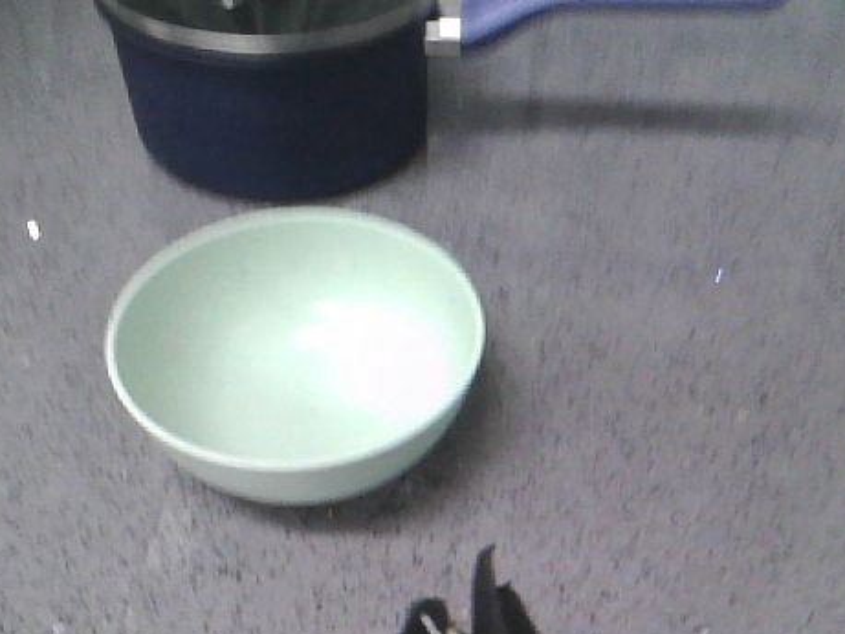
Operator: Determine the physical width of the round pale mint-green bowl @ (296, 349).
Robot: around 0.130 m
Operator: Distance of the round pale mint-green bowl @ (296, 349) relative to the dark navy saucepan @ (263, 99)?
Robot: around 0.116 m
